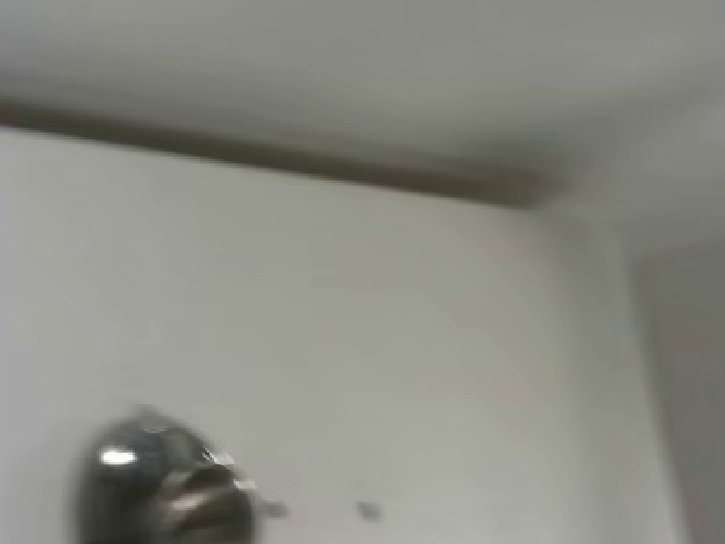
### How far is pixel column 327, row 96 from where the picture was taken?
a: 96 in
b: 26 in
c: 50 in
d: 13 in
b

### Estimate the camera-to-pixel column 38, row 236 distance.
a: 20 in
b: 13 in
a

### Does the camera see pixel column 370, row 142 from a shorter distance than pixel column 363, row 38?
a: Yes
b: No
b

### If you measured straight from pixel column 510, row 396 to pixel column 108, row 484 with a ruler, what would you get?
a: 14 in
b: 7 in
a

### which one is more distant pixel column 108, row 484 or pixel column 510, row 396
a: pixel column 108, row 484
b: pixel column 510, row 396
b

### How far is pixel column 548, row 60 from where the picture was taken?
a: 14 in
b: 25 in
b

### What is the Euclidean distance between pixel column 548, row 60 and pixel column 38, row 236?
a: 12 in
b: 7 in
a

